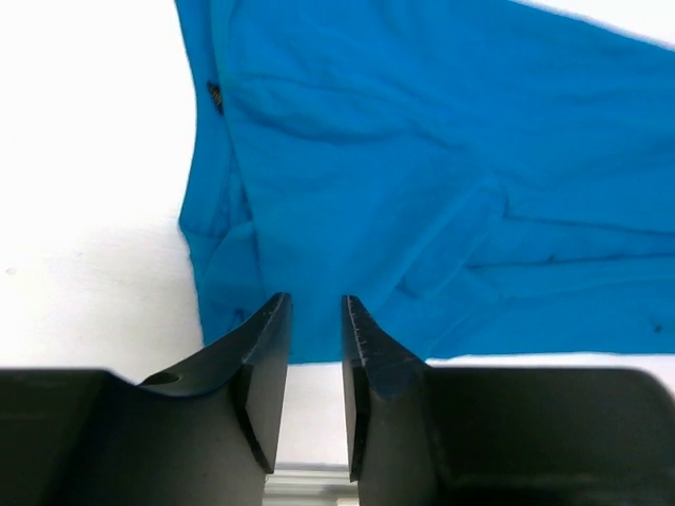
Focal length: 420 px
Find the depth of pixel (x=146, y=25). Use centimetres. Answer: 22.0 centimetres.
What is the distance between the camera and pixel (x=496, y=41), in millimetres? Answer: 249 millimetres.
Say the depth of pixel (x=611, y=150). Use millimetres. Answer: 281 millimetres.
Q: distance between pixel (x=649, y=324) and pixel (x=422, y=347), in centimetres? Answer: 19.0 centimetres.
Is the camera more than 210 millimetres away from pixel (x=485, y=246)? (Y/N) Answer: Y.
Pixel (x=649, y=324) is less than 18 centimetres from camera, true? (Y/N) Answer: N.
